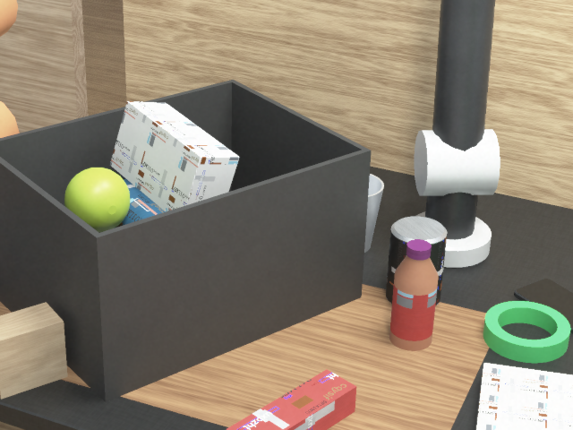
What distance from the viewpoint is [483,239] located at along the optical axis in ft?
5.538

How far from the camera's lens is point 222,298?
1438 millimetres

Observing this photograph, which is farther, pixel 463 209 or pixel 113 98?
pixel 113 98

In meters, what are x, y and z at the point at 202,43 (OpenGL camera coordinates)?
(-0.143, 0.293, -2.014)

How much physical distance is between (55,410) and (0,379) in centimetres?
7.4

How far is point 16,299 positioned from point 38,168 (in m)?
0.174

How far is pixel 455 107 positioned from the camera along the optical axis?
5.258 ft

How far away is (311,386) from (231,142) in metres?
0.504

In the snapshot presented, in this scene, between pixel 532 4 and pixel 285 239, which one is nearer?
pixel 285 239

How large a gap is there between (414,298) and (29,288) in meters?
0.482

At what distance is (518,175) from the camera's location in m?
1.872

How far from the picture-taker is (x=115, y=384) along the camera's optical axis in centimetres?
138.2

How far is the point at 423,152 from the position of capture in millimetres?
1646

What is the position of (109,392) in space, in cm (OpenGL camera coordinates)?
(-20.7, -20.8, -138.1)

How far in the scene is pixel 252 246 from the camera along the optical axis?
1.435 metres

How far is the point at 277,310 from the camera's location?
59.38 inches
